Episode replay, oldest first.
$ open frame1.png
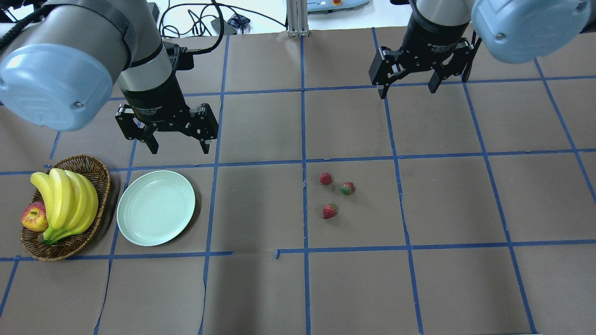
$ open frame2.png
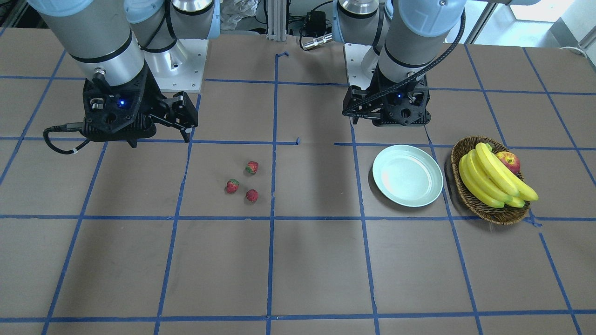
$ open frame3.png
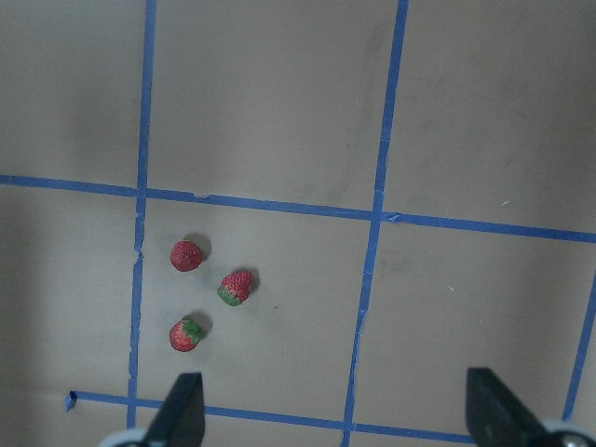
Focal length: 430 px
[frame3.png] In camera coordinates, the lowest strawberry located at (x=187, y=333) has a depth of 441 mm.
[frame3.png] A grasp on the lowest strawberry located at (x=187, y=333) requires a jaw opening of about 31 mm.
